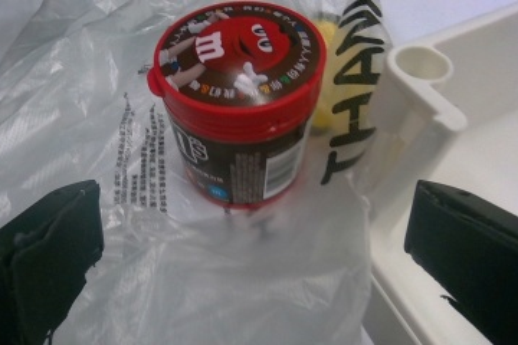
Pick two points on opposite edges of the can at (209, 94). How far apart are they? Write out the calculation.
Real size ≈ 6.2 cm
Endpoints: (148, 78), (308, 120)
Size in pixels = sqrt((308 - 148)^2 + (120 - 78)^2) = 165 px
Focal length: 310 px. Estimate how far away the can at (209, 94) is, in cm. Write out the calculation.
Depth = focal length * real size / size in pixels = 310 * 6.2 / 165 = 11.6 cm
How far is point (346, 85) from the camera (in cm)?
15.5
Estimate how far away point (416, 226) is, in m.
0.084
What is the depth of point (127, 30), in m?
0.181
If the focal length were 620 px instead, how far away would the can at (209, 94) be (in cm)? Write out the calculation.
Depth = focal length * real size / size in pixels = 620 * 6.2 / 165 = 23.3 cm
